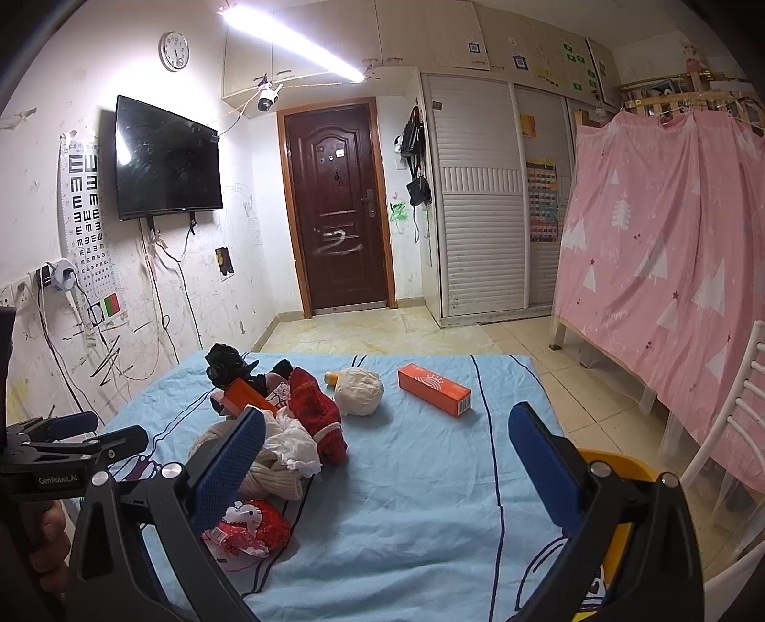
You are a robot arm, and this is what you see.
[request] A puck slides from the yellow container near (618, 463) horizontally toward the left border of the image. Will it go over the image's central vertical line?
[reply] yes
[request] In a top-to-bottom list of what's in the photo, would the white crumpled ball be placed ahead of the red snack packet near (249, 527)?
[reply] yes
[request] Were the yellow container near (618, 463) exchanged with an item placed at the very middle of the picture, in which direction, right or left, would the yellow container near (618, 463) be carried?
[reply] left
